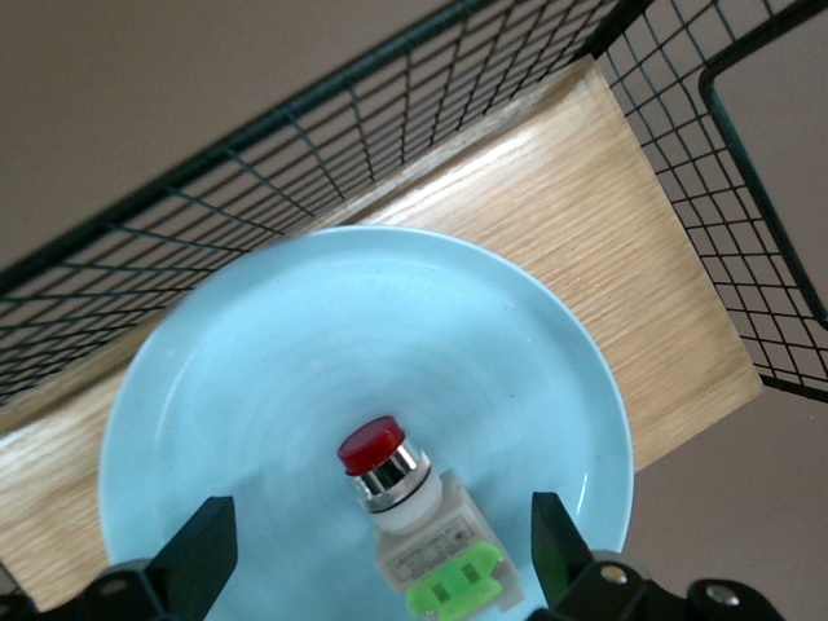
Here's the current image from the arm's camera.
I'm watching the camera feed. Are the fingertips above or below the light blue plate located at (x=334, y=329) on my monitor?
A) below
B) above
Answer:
A
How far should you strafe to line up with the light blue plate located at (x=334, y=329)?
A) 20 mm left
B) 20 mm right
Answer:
A
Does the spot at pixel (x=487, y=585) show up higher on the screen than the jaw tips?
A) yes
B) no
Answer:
B
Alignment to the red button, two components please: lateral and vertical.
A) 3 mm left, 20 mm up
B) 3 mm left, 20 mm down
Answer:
A
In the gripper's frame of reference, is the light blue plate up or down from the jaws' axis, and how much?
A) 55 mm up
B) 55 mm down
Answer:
A
